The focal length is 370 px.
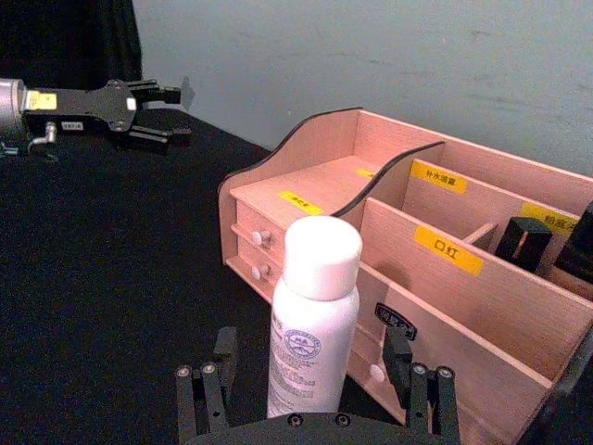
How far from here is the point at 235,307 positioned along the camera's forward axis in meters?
0.324

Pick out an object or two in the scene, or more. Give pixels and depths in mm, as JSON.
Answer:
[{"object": "bottle", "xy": [311, 326], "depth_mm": 165}]

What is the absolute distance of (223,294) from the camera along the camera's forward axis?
337 millimetres

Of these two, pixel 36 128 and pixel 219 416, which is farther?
pixel 36 128

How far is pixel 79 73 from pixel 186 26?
0.302m

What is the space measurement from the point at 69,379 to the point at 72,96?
26.7 cm

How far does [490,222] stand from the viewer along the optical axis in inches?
10.84

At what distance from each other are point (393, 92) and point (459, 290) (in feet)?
0.988

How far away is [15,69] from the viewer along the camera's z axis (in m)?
0.756

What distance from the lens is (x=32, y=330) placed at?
0.940 feet

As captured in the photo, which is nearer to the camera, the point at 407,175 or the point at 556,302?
the point at 556,302

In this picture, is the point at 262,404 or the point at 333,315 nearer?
the point at 333,315

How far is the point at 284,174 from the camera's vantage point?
14.67 inches

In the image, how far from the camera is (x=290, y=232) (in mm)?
163

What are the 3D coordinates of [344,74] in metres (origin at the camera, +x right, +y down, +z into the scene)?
(0.070, -0.207, 0.508)

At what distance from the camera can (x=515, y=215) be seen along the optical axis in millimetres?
265

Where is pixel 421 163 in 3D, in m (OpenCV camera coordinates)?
(0.108, -0.050, 0.311)

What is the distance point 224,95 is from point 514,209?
23.75 inches
